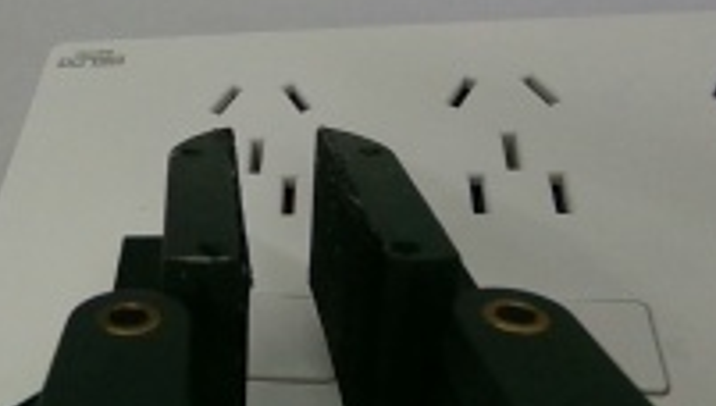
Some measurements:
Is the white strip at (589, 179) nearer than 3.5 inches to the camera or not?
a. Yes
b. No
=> b.
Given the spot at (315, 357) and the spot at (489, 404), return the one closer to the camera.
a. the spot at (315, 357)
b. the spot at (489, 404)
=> b.
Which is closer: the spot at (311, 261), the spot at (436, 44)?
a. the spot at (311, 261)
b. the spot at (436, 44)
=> a.
